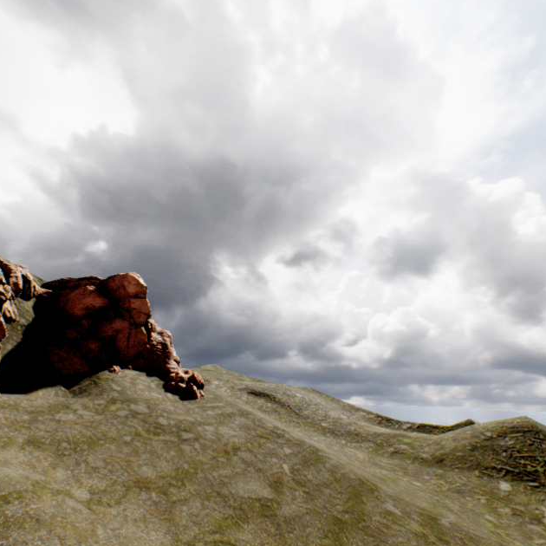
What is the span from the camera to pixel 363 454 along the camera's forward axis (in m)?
27.6

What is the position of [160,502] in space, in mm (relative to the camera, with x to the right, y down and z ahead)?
(-4304, 8828, 10572)

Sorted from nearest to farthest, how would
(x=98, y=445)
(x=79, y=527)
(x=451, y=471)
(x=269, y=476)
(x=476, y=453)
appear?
(x=79, y=527) → (x=98, y=445) → (x=269, y=476) → (x=451, y=471) → (x=476, y=453)

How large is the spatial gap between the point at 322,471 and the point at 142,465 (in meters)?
9.86

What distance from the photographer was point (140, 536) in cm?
858

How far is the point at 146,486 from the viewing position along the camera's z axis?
36.3ft

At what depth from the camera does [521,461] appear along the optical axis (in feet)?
79.7

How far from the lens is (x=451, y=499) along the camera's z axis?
1948 cm

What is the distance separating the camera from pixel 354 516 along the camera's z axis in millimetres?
12948

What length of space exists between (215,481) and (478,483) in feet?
75.5

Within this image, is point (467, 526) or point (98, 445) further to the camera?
point (467, 526)

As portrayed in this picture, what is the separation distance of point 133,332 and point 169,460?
1278 centimetres

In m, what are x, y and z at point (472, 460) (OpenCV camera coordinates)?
(18.51, 17.51, 25.71)

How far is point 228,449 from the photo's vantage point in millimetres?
15674

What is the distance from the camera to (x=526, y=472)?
23268mm

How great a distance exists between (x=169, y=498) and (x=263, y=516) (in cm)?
394

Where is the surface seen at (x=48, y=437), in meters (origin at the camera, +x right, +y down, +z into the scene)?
(-9.31, 6.84, 11.41)

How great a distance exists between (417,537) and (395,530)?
101 cm

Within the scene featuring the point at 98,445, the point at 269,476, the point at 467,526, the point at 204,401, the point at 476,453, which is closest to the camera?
the point at 98,445

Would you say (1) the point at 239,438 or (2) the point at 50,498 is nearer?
(2) the point at 50,498

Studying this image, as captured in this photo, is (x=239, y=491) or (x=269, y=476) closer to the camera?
(x=239, y=491)

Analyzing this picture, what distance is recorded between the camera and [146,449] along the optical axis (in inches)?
526

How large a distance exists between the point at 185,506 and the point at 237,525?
2.15 metres
